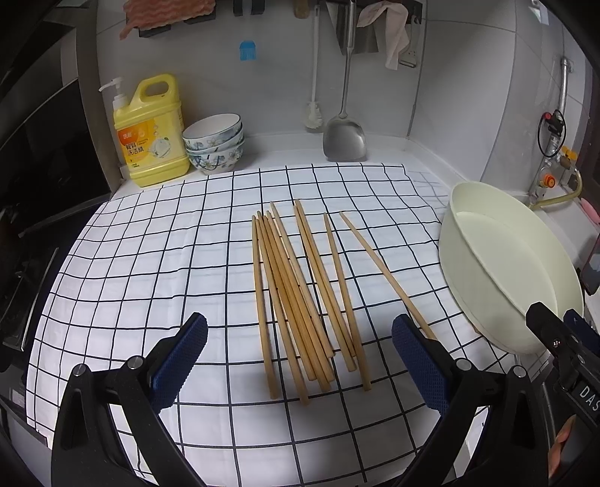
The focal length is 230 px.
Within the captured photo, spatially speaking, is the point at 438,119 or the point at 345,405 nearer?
the point at 345,405

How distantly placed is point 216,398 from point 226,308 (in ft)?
0.30

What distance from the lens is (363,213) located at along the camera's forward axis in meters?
0.33

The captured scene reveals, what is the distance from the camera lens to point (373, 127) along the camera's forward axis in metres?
0.49

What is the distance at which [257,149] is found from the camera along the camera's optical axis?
47.1 centimetres

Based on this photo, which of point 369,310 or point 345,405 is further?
point 369,310

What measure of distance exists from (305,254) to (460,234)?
17.8cm

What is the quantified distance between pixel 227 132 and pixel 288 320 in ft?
1.03

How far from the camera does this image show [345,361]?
184mm

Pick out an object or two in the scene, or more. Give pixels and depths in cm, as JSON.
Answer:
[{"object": "checked cloth", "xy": [150, 262], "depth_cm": 25.5}]

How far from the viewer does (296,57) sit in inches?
13.43

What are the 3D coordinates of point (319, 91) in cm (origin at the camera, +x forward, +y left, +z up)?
(40.5, -4.2, 33.8)

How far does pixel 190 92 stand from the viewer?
1.132 feet

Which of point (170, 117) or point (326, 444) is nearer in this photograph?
point (326, 444)

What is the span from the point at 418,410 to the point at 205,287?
24.6 cm

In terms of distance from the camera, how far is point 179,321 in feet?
0.66

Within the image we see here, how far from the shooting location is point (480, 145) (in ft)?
1.01

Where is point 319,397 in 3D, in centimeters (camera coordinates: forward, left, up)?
(16.2, -1.6, -12.2)
